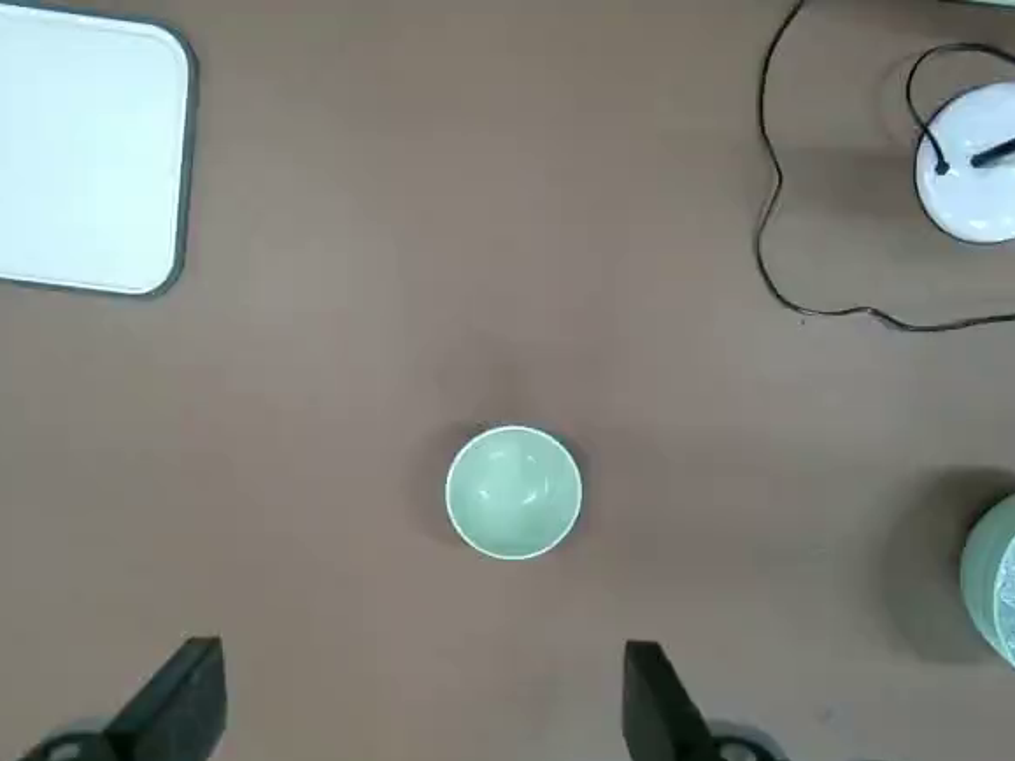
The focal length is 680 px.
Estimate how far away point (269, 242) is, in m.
0.63
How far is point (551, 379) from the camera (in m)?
0.65
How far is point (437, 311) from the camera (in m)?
0.64
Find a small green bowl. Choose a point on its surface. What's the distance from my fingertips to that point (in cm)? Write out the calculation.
Where the fingertips would meet: pixel (427, 651), depth: about 15.6 cm
Small green bowl: pixel (511, 493), depth: about 64.5 cm
Ahead = object depth - fingertip depth = 64.5 - 15.6 = 48.9 cm
Right of the fingertips: about 5.3 cm
Down from the fingertips: about 0.9 cm
Distance = sqrt(ahead^2 + right^2 + down^2) = sqrt(48.9^2 + 5.3^2 + 0.9^2) = 49.2 cm
